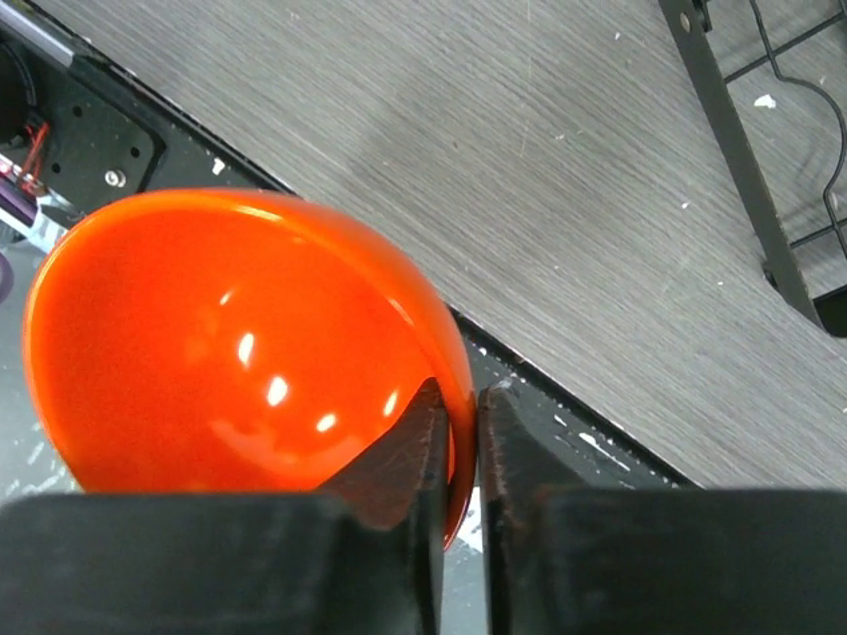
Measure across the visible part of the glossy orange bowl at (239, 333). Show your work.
True span ≈ 10.3 cm
Edge pixels: (26, 319), (472, 385)
Span in pixels = √((472 - 26)² + (385 - 319)²) = 451 px
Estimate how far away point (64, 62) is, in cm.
33.6
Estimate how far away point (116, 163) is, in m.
0.347
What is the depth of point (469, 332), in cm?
36.3
